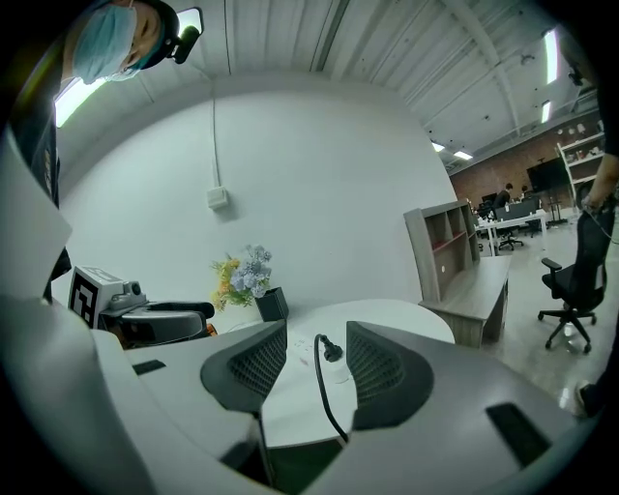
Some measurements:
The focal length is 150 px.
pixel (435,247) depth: 79.2 cm
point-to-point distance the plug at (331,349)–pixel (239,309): 52.9 cm
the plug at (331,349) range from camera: 23.1 cm
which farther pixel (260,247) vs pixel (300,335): Pixel (260,247)
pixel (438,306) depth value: 71.7 cm
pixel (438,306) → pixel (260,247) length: 107.2 cm
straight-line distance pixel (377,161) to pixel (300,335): 111.3 cm
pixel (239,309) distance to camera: 60.0 cm
